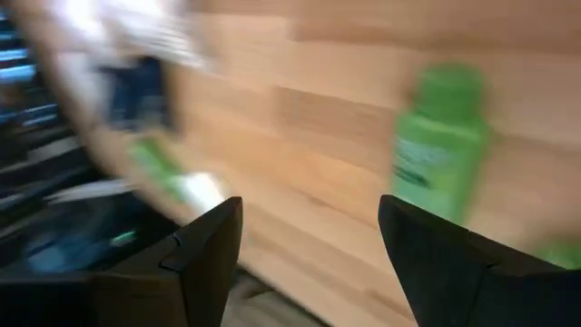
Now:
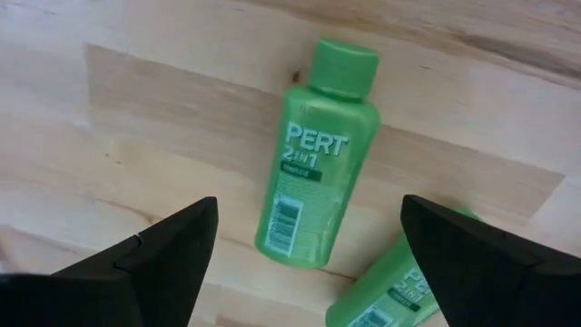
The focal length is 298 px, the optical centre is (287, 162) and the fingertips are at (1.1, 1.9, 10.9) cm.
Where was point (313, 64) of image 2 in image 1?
[422, 91]
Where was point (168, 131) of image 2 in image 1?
[324, 140]
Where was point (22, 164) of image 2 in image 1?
[243, 161]
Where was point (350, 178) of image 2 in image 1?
[460, 185]
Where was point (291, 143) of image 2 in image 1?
[403, 155]
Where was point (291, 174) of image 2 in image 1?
[404, 179]
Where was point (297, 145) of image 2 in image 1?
[407, 157]
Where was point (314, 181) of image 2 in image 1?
[423, 185]
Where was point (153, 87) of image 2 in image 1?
[313, 111]
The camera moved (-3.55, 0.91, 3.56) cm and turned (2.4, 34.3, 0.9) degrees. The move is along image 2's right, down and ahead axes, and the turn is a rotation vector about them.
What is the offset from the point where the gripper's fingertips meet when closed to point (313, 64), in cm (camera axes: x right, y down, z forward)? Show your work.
Match in image 1: (422, 91)
Lens distortion: small
Corrected for the turn = (422, 91) rotated by (-2.4, -34.3, -0.9) degrees = (234, 109)
Parallax in x = 234 - 313 = -79 px
Pixels from centre = 234 - 287 = -53 px
Depth = (focal length * move right - pixels from centre * move ahead) / parallax = (298 * (-3.55) - (-53) * 3.56) / (-79) = (-1057.9 - (-188.68)) / (-79) = -869.22 / (-79) = 11.0 cm
Right of the camera = (x - centre x) * depth / focal length = (313 - 287) * 11.0 / 298 = 1.0 cm
Down from the camera = (y - centre y) * depth / focal length = (64 - 162) * 11.0 / 298 = -3.6 cm
Offset = (right, down, depth) - fingertips = (1.0, -3.6, 11.0) - (1.1, 1.9, 10.9) = (-0.1, -5.5, 0.1) cm
Between the fingers? no
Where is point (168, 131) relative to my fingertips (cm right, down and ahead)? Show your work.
Match in image 1: (324, 140)
Lens distortion: small
Corrected for the turn = (324, 140) rotated by (-2.4, -34.3, -0.9) degrees = (134, 152)
Parallax in x = 134 - 168 = -34 px
Pixels from centre = 134 - 287 = -153 px
Depth = (focal length * move right - pixels from centre * move ahead) / parallax = (298 * (-3.55) - (-153) * 3.56) / (-34) = (-1057.9 - (-544.68)) / (-34) = -513.22 / (-34) = 15.1 cm
Right of the camera = (x - centre x) * depth / focal length = (168 - 287) * 15.1 / 298 = -6.0 cm
Down from the camera = (y - centre y) * depth / focal length = (131 - 162) * 15.1 / 298 = -1.6 cm
Offset = (right, down, depth) - fingertips = (-6.0, -1.6, 15.1) - (1.1, 1.9, 10.9) = (-7.1, -3.5, 4.2) cm
Between the fingers? no
